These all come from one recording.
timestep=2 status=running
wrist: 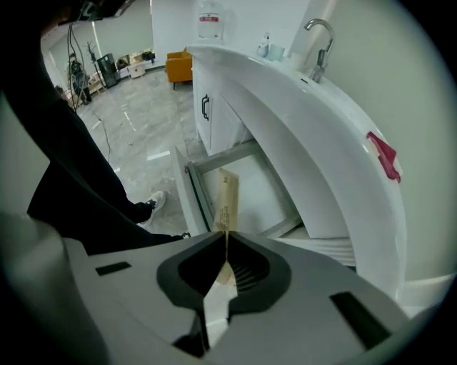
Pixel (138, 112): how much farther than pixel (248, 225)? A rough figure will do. 0.88 m.
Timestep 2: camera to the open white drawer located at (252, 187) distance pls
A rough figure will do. 0.31 m.
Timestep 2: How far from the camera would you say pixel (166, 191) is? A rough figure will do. 0.81 m.
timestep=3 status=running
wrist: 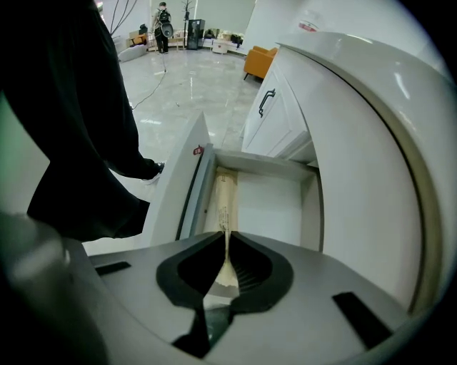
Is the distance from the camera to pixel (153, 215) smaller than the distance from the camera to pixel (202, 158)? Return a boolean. True
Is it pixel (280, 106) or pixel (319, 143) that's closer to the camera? Pixel (319, 143).
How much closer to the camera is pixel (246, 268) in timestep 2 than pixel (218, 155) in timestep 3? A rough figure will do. 0.13 m.
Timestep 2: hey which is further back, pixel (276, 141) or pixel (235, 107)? Pixel (235, 107).
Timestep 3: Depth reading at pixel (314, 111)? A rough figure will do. 0.13 m.
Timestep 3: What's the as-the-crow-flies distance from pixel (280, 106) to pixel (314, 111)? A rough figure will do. 0.18 m.
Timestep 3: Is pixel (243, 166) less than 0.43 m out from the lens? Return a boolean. True
